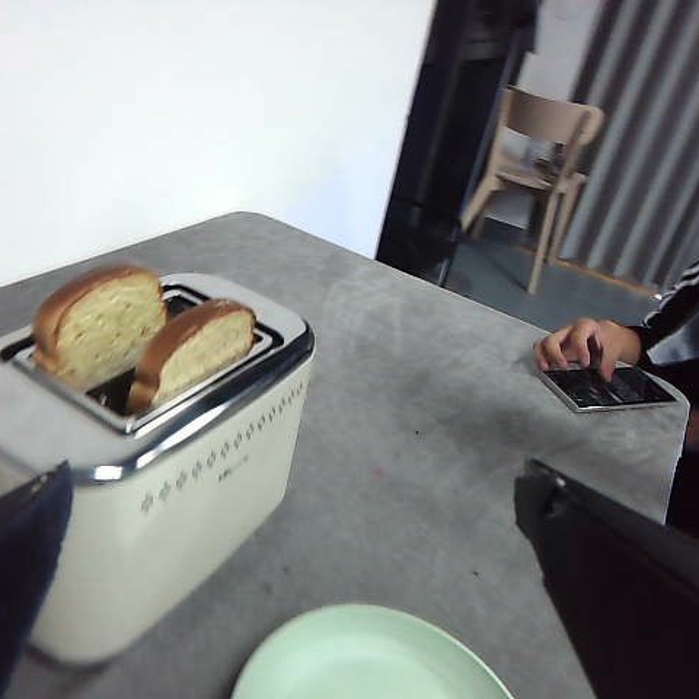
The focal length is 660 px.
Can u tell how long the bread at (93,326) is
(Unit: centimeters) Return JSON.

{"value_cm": 10.1}

